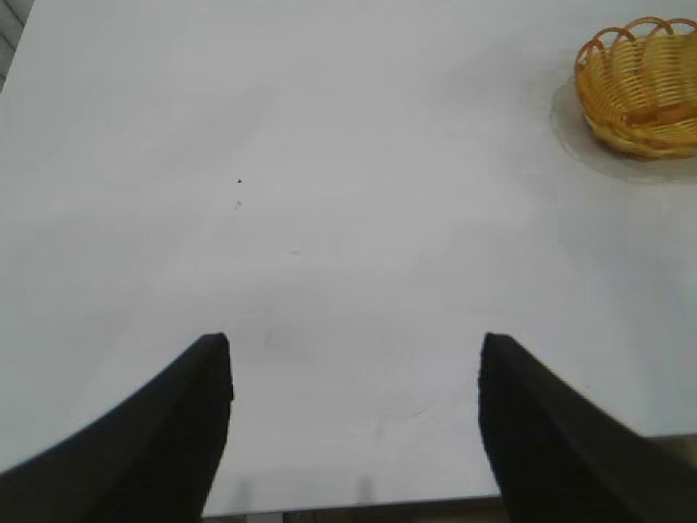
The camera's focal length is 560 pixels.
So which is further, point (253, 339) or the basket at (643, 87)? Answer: The basket at (643, 87), I'd say.
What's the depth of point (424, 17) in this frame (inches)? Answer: Point (424, 17) sits about 19.7 inches away.
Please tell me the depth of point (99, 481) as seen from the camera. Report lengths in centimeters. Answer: The camera is 6.9 centimeters from point (99, 481).
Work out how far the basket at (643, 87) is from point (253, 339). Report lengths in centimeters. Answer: Roughly 34.2 centimeters.
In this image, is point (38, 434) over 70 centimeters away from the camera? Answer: no
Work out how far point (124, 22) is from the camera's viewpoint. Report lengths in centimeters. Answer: Looks like 51.7 centimeters.
